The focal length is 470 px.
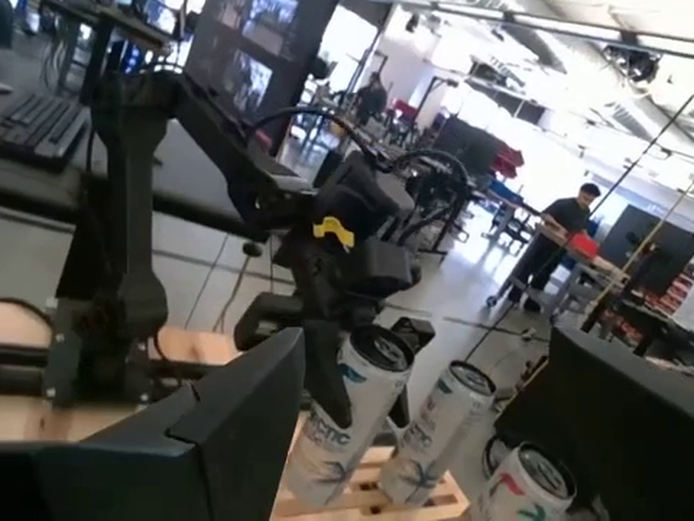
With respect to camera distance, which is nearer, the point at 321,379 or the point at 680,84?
the point at 321,379

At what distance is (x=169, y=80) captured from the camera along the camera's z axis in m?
0.52

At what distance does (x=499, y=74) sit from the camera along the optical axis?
192.75 inches

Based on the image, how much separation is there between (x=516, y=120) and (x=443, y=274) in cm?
183.6

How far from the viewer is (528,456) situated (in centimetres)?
38.0

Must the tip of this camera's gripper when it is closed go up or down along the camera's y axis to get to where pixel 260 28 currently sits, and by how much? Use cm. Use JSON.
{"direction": "up", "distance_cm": 52.9}

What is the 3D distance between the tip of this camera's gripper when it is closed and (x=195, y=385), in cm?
5.4

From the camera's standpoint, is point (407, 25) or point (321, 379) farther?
point (407, 25)

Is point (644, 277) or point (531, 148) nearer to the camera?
point (644, 277)

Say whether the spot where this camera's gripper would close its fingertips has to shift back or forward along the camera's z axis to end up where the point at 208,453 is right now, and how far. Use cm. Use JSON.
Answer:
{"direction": "back", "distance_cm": 4.3}

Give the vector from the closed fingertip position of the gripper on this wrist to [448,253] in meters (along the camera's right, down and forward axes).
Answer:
(1.114, -0.091, 4.998)

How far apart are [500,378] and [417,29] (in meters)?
3.74

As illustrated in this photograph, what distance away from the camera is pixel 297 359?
10.1cm

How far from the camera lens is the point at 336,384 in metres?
0.35

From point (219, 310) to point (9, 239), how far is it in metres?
0.96

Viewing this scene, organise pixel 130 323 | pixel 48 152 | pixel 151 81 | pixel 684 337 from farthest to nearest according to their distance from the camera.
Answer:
1. pixel 684 337
2. pixel 48 152
3. pixel 130 323
4. pixel 151 81

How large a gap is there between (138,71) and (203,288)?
7.021 feet

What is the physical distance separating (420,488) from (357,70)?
5184 mm

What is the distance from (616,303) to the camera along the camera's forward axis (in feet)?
8.83

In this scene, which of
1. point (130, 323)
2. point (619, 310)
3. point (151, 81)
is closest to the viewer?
point (151, 81)

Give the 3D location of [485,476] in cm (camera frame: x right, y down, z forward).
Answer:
(64.9, 101.2, 213.7)

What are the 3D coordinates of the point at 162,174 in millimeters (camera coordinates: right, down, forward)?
(-385, -182, 1026)

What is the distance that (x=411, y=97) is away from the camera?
16.756 ft

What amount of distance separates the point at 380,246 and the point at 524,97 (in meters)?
5.10

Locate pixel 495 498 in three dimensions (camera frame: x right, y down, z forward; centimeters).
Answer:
(12.2, 19.5, 37.2)

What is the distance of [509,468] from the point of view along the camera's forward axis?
37.4 centimetres

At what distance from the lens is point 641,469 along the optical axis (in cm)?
7.1
